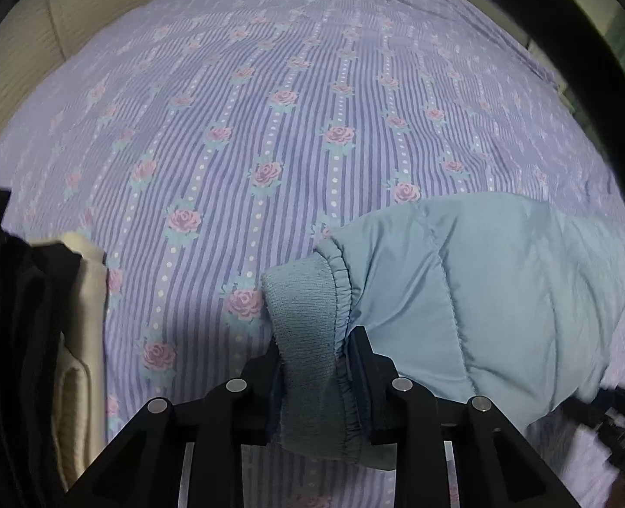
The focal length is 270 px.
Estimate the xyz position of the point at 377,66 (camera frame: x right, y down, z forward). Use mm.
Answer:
(84, -248, 283)

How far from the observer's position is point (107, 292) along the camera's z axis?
14.4 centimetres

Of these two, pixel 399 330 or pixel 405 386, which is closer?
pixel 405 386

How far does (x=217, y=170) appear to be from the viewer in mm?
191

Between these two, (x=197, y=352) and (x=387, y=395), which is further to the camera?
(x=197, y=352)

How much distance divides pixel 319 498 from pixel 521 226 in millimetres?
231

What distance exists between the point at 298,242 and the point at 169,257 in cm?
9.0

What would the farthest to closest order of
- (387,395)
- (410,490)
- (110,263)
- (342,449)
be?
(110,263)
(342,449)
(387,395)
(410,490)

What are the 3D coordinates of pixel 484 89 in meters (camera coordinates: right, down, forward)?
(0.292, -0.290, 0.326)

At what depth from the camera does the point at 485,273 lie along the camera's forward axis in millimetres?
139

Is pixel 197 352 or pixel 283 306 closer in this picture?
pixel 283 306

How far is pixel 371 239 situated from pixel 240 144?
138 mm

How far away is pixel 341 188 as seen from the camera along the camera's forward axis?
0.192m

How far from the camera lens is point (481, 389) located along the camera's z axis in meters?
0.121

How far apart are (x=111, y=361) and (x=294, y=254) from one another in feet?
0.473

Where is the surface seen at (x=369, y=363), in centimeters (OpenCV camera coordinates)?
(2.0, 3.8, 8.7)

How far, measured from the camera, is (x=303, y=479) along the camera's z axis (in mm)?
122

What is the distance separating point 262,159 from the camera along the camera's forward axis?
0.198 metres

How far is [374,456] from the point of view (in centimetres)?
9.0

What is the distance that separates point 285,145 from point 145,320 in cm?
16.8

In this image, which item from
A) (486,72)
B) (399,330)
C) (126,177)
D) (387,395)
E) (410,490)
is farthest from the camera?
(486,72)

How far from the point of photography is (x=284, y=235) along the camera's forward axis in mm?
175
